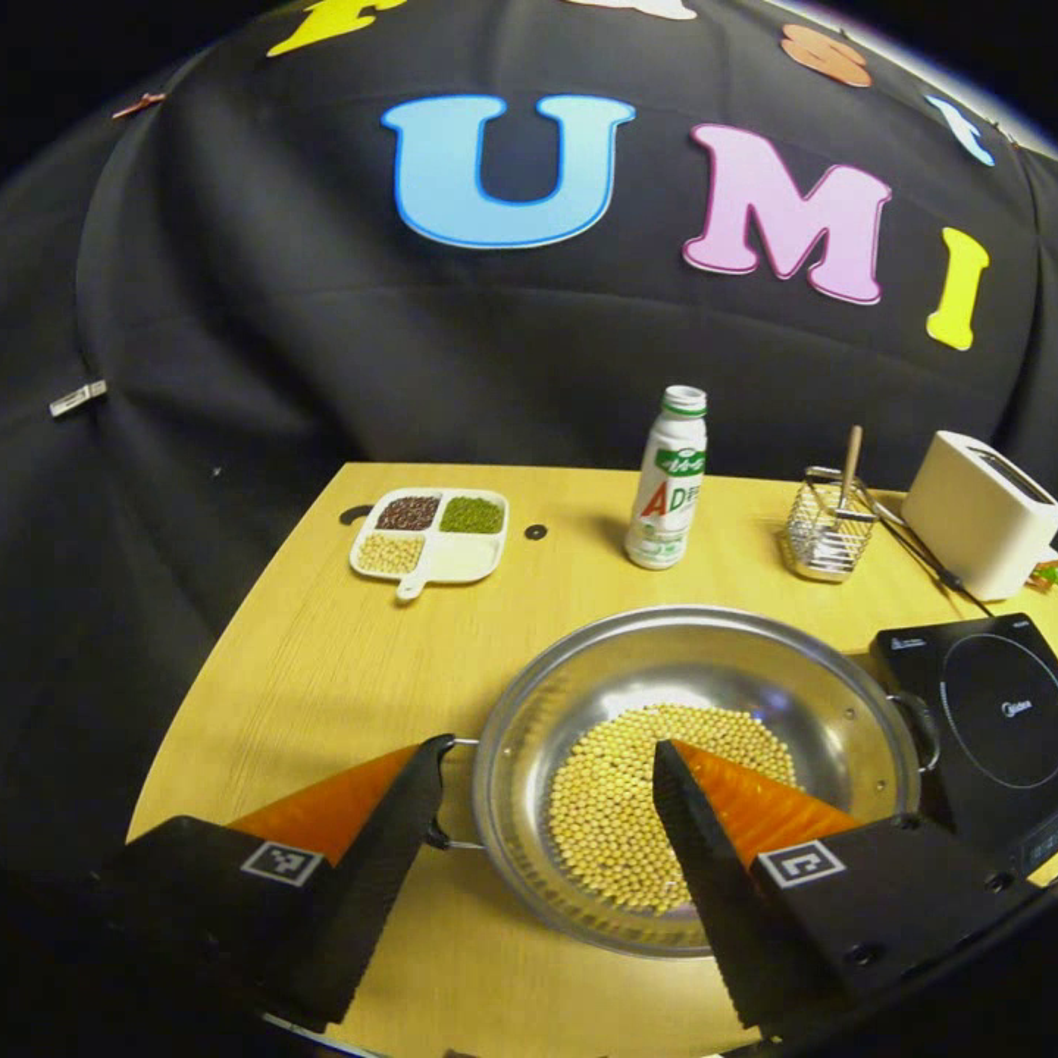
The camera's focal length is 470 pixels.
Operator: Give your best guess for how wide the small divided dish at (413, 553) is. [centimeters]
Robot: 16.1 centimeters
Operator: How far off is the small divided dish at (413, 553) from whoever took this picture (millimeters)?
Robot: 466 millimeters
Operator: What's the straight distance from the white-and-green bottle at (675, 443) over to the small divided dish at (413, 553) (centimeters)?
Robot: 28.3 centimeters
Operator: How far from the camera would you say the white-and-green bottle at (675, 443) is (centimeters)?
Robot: 40.2 centimeters
